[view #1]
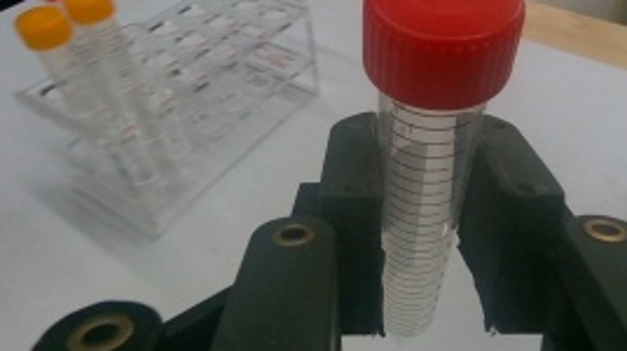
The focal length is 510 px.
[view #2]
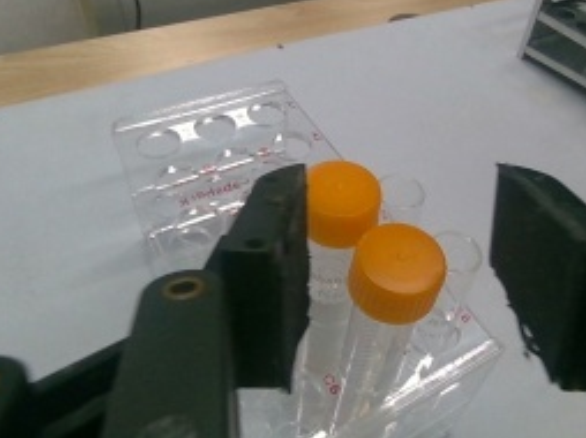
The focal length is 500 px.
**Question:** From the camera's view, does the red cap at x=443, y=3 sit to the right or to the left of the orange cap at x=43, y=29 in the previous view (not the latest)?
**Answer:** Right.

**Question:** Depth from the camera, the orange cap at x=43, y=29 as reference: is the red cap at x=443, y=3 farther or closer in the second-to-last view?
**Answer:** Closer.

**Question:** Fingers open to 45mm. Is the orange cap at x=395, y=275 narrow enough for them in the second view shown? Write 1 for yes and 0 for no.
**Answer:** 1

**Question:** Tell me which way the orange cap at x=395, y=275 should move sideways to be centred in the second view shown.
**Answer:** Left.

